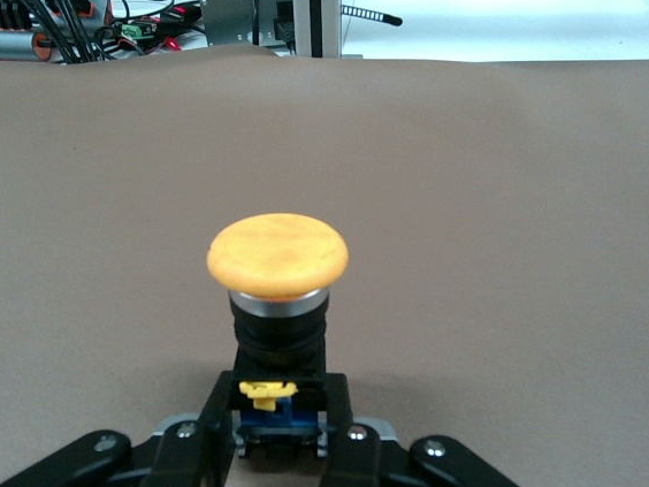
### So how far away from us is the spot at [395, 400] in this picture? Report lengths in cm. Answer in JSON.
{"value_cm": 16.8}

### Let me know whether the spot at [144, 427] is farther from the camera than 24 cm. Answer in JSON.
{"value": false}

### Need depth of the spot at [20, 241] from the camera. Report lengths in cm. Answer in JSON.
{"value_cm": 24.7}

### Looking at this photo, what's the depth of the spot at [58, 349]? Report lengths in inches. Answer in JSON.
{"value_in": 7.4}

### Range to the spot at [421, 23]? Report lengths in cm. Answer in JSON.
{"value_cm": 59.6}

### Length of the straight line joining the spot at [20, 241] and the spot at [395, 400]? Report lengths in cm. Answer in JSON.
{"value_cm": 22.4}

